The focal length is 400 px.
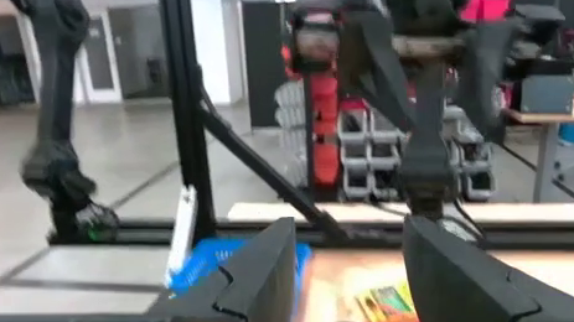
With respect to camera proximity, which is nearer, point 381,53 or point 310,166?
point 381,53

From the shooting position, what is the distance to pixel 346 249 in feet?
2.087

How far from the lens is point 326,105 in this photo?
8.366 feet

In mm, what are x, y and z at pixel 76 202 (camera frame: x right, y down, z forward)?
(-358, 71, 703)

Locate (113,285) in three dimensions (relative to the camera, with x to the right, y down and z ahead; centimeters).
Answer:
(-88.9, 64.1, 210.6)

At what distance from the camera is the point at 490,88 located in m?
0.241

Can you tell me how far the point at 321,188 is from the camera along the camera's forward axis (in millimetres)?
2631

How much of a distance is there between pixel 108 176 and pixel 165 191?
0.891m

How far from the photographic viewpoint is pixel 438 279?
0.081 metres

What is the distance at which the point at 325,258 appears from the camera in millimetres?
618

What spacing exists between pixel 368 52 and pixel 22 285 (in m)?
2.487

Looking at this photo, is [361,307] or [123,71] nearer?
[361,307]

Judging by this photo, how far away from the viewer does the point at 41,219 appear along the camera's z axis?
9.759ft

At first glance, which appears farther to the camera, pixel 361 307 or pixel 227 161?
pixel 227 161

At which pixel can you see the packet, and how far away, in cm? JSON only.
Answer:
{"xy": [388, 302], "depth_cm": 48.4}

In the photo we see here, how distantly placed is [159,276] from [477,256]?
7.466 ft

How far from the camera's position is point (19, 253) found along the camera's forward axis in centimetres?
250.7

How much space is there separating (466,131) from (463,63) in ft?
6.451
